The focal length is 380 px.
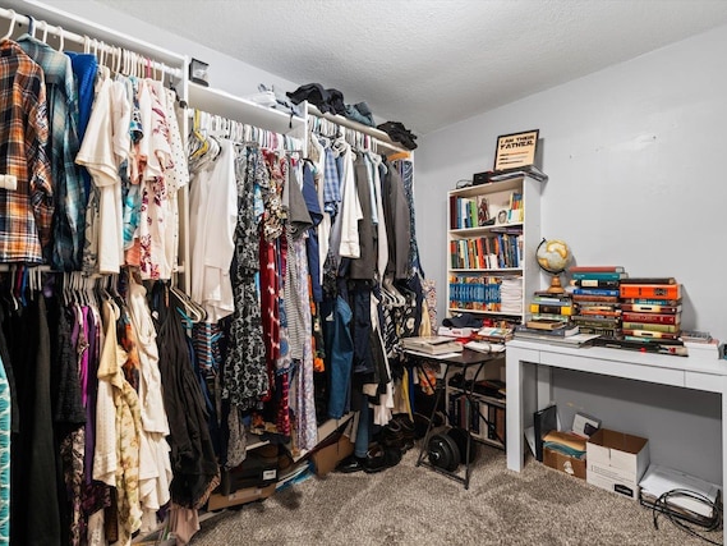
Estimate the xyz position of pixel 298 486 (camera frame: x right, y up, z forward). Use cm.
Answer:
(-36, -118, 209)

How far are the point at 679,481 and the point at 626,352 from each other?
2.41 ft

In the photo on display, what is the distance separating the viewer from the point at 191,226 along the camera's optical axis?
1703 millimetres

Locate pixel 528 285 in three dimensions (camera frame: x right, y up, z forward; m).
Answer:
(1.12, -0.09, 2.61)

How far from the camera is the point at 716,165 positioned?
2.07 metres

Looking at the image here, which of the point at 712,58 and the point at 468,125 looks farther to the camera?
the point at 468,125

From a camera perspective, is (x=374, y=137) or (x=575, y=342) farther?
(x=374, y=137)

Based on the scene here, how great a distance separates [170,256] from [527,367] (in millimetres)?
2253

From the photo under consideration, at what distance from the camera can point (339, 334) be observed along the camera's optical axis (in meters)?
2.12

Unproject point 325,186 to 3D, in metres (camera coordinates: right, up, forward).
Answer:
(-0.21, 0.48, 2.09)

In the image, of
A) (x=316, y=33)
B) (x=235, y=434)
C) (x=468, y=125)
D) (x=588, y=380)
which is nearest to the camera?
(x=235, y=434)

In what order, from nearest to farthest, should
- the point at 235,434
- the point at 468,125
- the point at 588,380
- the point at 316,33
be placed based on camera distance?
the point at 235,434
the point at 316,33
the point at 588,380
the point at 468,125

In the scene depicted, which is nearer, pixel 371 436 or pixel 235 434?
pixel 235 434

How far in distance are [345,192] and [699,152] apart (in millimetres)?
1941

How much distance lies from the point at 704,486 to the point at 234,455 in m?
2.40

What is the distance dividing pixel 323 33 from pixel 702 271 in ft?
7.94

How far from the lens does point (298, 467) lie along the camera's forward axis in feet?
7.14

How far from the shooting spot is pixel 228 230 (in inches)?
62.5

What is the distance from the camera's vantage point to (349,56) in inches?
89.4

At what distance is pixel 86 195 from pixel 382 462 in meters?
2.04

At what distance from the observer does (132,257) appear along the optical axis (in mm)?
1335

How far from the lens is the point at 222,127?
73.0 inches

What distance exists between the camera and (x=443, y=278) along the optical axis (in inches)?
133
